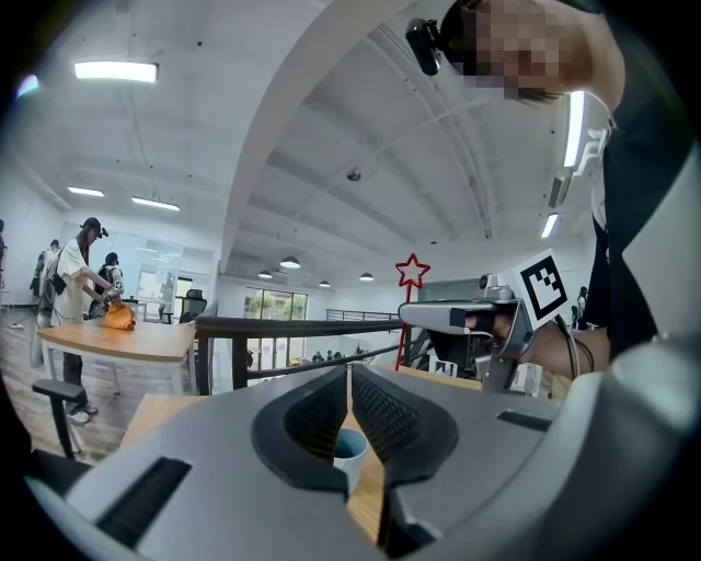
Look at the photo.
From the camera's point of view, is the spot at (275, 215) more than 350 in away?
No.
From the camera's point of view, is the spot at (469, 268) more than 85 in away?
Yes.
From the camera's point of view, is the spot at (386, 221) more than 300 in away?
No.
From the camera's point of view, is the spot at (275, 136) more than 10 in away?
Yes.
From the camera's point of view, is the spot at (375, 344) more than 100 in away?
Yes.
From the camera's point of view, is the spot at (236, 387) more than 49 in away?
No.
